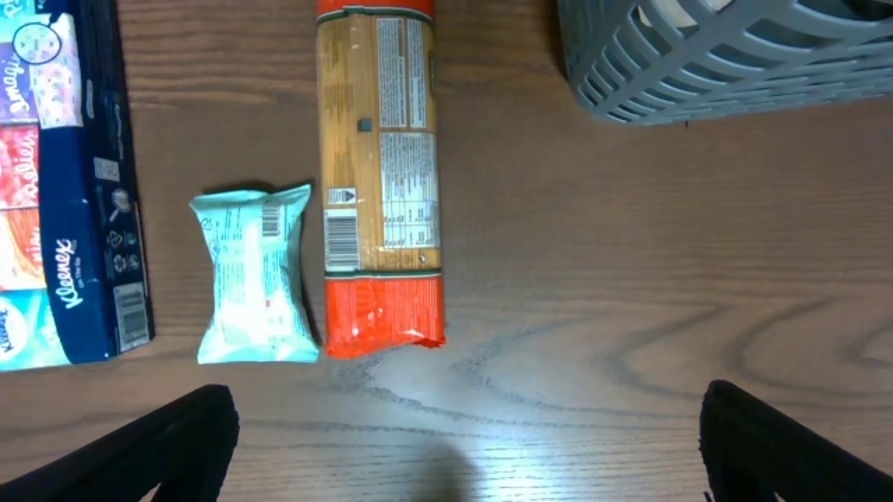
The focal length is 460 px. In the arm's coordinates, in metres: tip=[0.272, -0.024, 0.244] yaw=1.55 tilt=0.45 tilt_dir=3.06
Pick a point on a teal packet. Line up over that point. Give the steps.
Teal packet: at (257, 272)
Spot straight below the gripper: (438, 296)
Gap right in the image ≈ -0.125 m
Gap up in the image ≈ 0.015 m
Image right, in the arm's axes = (cos(yaw), sin(yaw)) = (cos(1.55), sin(1.55)) = (0.021, 1.000)
Image up, in the arm's axes = (-sin(yaw), cos(yaw)) = (-1.000, 0.021)
Move = gap right · image right + gap up · image up = -0.125 · (0.021, 1.000) + 0.015 · (-1.000, 0.021) = (-0.018, -0.125) m
Goal = tip + move = (0.272, -0.024) + (-0.018, -0.125) = (0.254, -0.149) m
Distance to move = √((-0.018)² + (-0.125)²) = 0.126 m
Lined up already (within 0.02 m)? 0.126 ≥ 0.02, so no
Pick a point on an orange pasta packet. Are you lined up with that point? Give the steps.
Orange pasta packet: at (377, 181)
Spot straight below the gripper: (438, 296)
Gap right in the image ≈ -0.044 m
Gap up in the image ≈ 0.079 m
Image right, in the arm's axes = (cos(yaw), sin(yaw)) = (cos(1.55), sin(1.55)) = (0.021, 1.000)
Image up, in the arm's axes = (-sin(yaw), cos(yaw)) = (-1.000, 0.021)
Move = gap right · image right + gap up · image up = -0.044 · (0.021, 1.000) + 0.079 · (-1.000, 0.021) = (-0.080, -0.042) m
Goal = tip + move = (0.272, -0.024) + (-0.080, -0.042) = (0.192, -0.066) m
Distance to move = √((-0.080)² + (-0.042)²) = 0.090 m
Lined up (within 0.02 m)? 0.090 ≥ 0.02, so no
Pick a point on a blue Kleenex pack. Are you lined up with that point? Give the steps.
Blue Kleenex pack: at (63, 181)
Spot straight below the gripper: (438, 296)
Gap right in the image ≈ -0.243 m
Gap up in the image ≈ 0.074 m
Image right, in the arm's axes = (cos(yaw), sin(yaw)) = (cos(1.55), sin(1.55)) = (0.021, 1.000)
Image up, in the arm's axes = (-sin(yaw), cos(yaw)) = (-1.000, 0.021)
Move = gap right · image right + gap up · image up = -0.243 · (0.021, 1.000) + 0.074 · (-1.000, 0.021) = (-0.079, -0.241) m
Goal = tip + move = (0.272, -0.024) + (-0.079, -0.241) = (0.193, -0.265) m
Distance to move = √((-0.079)² + (-0.241)²) = 0.254 m
Lined up (within 0.02 m)? 0.254 ≥ 0.02, so no
